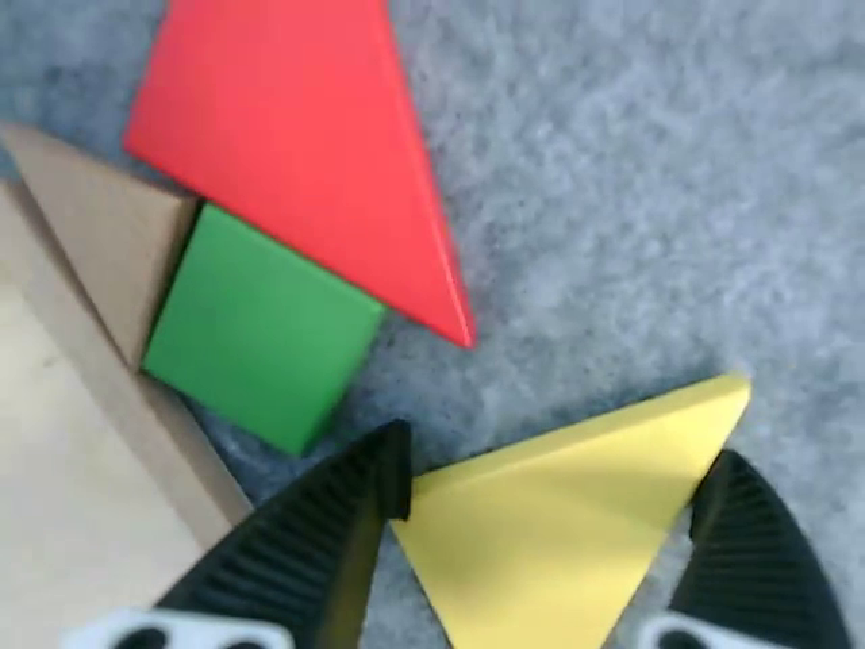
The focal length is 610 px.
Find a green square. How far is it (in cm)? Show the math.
Position in the image: (264, 326)
Edges: (171, 284), (347, 386)
Apparent size = sqrt((347 - 171)**2 + (386 - 284)**2) = 203 px
Physical size ~ 3.5 cm
Depth = focal length * physical size / apparent size = 610 * 3.5 / 203 = 10.5 cm
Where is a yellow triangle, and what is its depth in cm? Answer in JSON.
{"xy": [561, 542], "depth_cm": 11.2}
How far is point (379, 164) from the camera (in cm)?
9.5
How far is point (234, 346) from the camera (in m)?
0.108
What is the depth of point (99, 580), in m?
0.138
